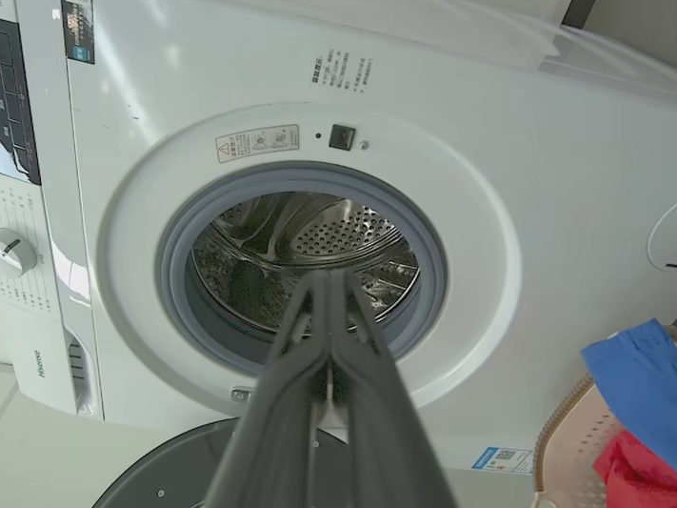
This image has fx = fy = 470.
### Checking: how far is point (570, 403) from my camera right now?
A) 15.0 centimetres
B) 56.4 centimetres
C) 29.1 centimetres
B

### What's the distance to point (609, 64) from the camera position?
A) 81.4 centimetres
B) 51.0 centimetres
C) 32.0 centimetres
B

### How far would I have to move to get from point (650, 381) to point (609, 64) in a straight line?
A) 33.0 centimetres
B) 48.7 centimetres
A

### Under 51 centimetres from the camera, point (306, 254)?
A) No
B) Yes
A

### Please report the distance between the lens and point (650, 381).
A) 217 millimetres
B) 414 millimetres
B

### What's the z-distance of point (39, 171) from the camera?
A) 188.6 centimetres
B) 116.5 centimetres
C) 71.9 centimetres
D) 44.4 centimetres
D

